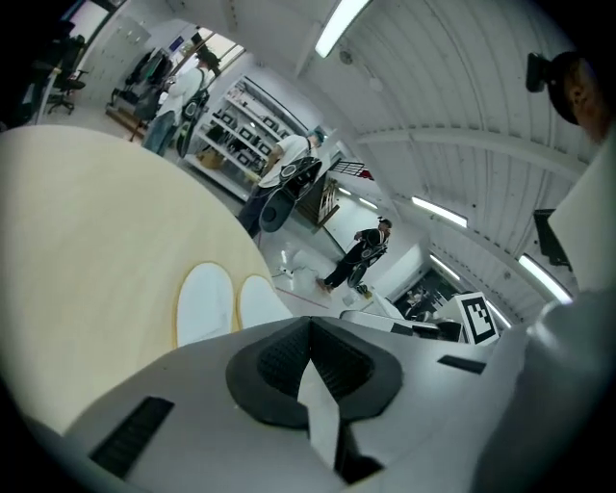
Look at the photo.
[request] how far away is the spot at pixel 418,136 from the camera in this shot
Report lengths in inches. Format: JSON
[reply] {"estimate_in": 58.6}
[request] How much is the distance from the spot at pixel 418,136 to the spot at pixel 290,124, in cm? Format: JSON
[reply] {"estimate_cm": 223.8}
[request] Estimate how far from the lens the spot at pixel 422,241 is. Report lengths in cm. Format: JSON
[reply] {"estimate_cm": 384.8}
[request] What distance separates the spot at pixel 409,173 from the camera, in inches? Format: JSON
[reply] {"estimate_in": 104.3}
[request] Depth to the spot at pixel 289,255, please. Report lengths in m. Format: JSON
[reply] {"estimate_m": 2.572}
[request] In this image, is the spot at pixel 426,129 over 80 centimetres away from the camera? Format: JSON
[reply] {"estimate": true}
